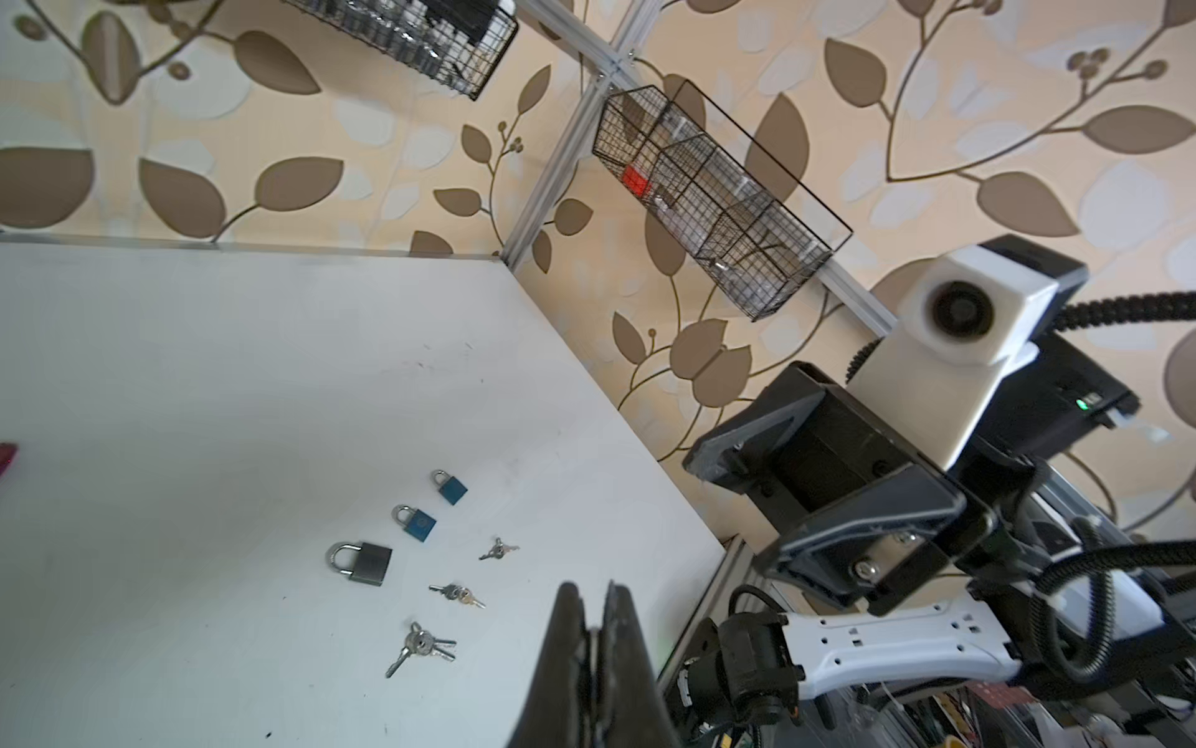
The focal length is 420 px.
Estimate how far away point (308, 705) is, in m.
0.32
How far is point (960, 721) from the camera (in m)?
0.77
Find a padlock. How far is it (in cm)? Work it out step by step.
Position in the image: (371, 562)
Opposite edges: (328, 553), (387, 568)
Span in pixels = √((387 − 328)² + (568 − 553)²) = 61 px
True span ≈ 5.4 cm
Distance = focal length × true span ÷ span in pixels = 420 × 5.4 ÷ 61 = 37.2 cm
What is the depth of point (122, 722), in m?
0.26
